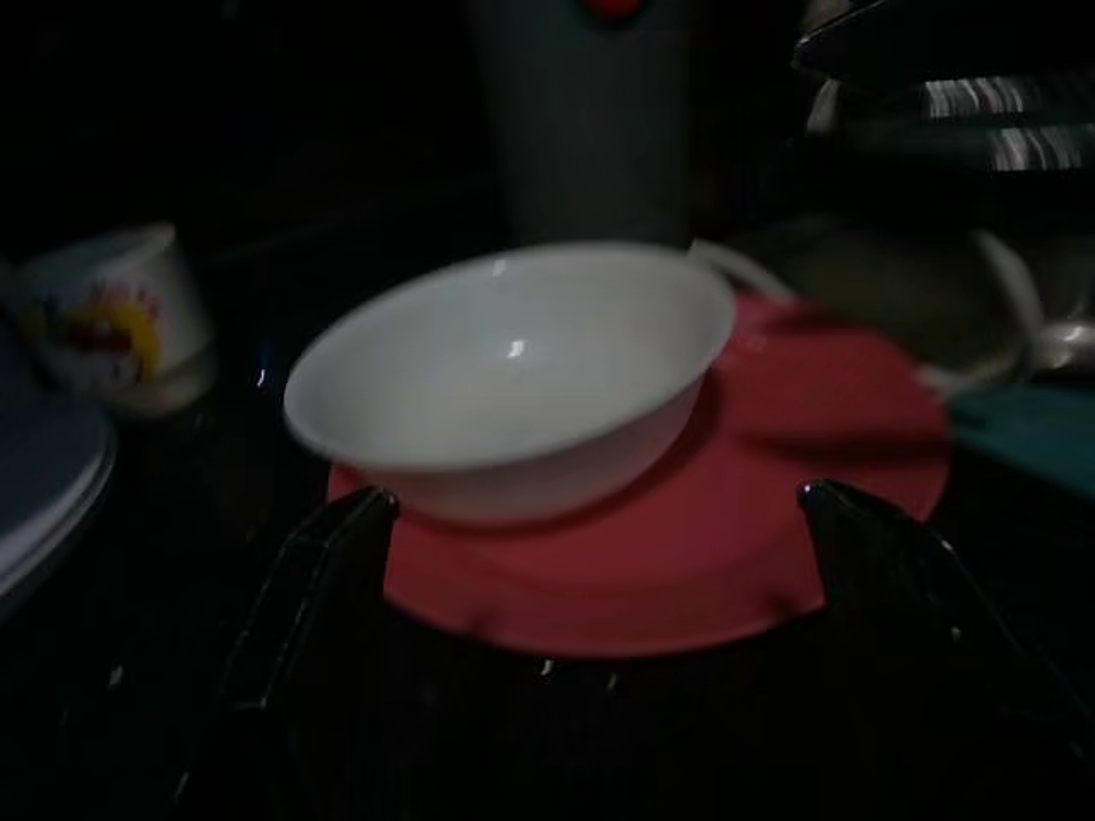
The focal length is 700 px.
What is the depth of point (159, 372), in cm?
35.0
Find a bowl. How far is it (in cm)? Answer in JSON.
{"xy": [514, 378], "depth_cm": 27.9}
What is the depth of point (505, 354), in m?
0.284
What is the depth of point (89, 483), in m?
0.288
